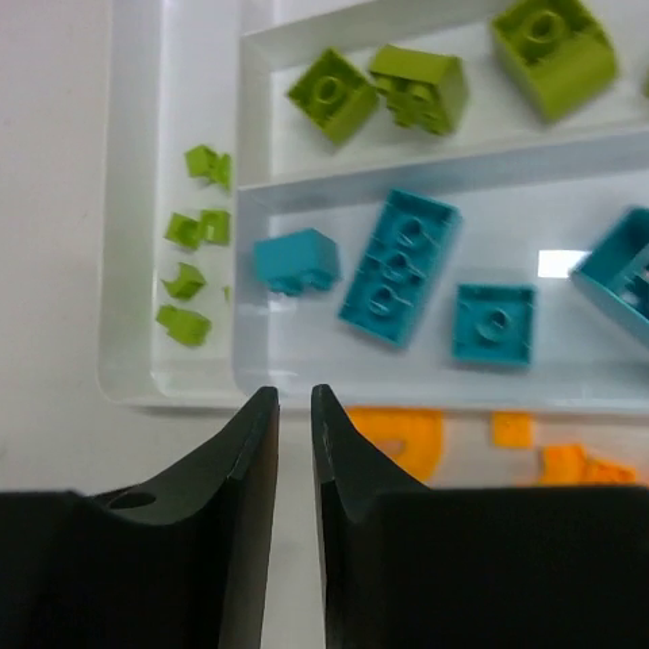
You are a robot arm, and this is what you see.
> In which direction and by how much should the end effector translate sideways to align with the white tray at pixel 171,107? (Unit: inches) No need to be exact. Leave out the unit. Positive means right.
-3
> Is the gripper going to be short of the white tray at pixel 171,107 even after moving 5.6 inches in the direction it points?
Yes
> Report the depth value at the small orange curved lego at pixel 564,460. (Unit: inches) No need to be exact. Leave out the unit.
9
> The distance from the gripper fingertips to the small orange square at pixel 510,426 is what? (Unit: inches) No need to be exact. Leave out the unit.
5
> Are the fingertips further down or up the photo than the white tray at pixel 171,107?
Down
